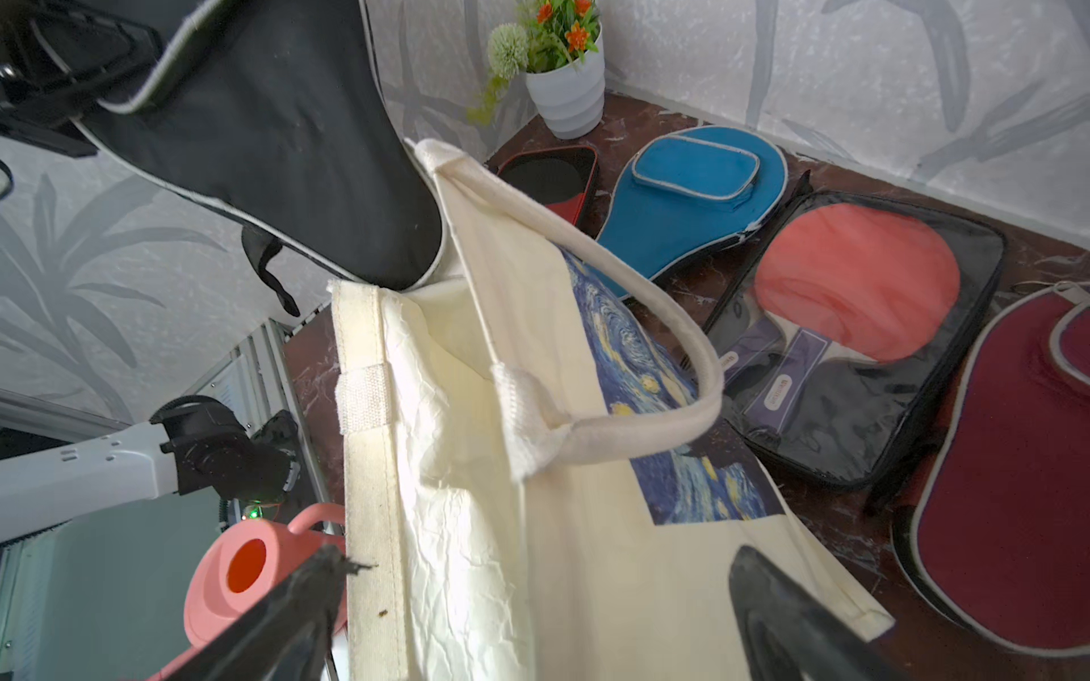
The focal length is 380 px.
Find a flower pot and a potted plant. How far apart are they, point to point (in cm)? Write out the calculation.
Flower pot: at (565, 91), depth ~ 55.7 cm
Potted plant: at (550, 46), depth ~ 52.9 cm
Offset across the image ~ 4.7 cm
Depth offset = 55.7 - 52.9 = 2.8 cm
Distance = sqrt(offset across the image**2 + depth offset**2) = sqrt(4.7**2 + 2.8**2) = 5.5 cm
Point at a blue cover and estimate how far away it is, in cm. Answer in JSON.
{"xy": [664, 225], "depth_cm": 44.8}
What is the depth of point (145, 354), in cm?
63.0
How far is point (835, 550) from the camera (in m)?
0.298
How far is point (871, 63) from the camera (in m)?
0.392
